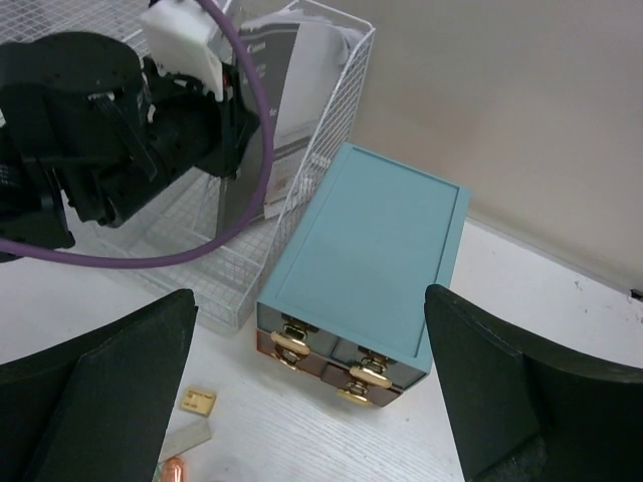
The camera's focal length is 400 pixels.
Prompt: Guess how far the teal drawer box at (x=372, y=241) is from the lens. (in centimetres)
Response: around 40.3 cm

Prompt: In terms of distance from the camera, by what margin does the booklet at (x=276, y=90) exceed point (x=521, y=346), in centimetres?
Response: around 30.5 cm

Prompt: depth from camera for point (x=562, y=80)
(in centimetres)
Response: around 44.6 cm

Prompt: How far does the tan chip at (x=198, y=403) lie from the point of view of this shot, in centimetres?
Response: around 42.1 cm

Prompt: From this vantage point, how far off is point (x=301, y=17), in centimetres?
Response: around 35.2 cm

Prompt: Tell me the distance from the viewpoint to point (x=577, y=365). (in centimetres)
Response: around 7.2 cm

